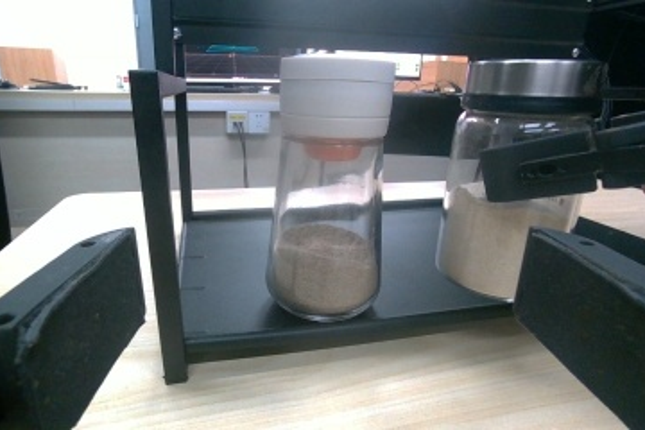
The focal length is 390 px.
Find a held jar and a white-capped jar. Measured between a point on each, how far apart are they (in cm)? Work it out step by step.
Held jar: at (498, 244), depth ≈ 23.1 cm
White-capped jar: at (328, 180), depth ≈ 23.1 cm
Offset across the image ≈ 10.9 cm
Depth offset = 23.1 − 23.1 = 0.0 cm
Total distance = √(offset across the image² + depth offset²) = √(10.9² + 0.0²) = 10.9 cm
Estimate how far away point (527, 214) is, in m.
0.220
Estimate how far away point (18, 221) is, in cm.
162.7
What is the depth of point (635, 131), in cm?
17.6
